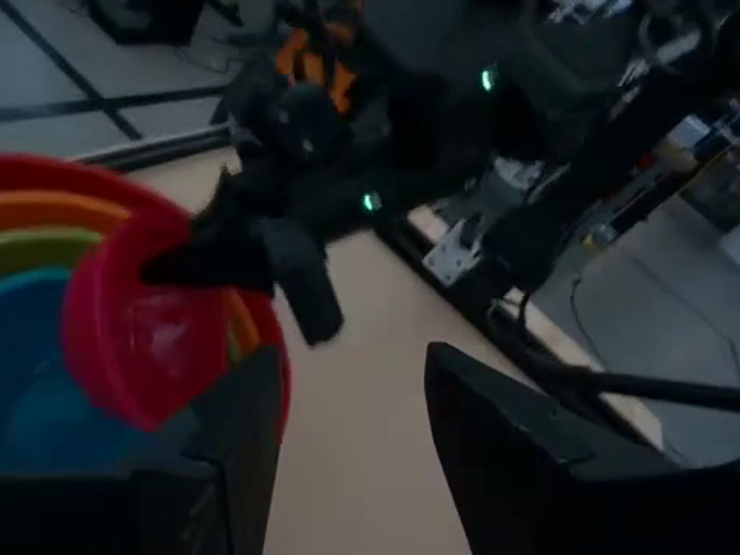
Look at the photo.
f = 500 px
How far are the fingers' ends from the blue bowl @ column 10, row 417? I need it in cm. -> roughly 27 centimeters
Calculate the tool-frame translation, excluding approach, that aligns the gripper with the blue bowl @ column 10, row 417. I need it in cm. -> left: 19 centimeters, down: 12 centimeters
